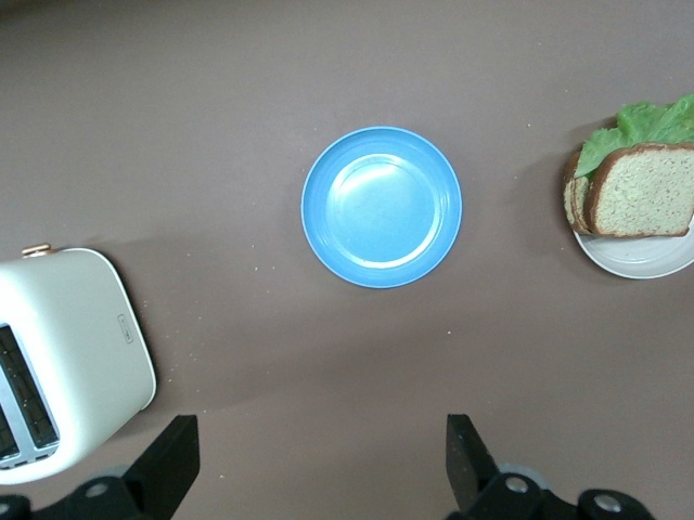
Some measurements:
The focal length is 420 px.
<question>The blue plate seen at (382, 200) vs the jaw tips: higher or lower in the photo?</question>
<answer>higher</answer>
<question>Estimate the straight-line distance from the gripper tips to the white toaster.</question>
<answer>roughly 37.8 centimeters</answer>
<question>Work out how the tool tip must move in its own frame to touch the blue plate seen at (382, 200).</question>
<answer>right: 5.0 centimeters; up: 11.0 centimeters; forward: 38.3 centimeters</answer>
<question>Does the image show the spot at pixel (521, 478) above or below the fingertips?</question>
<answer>below</answer>
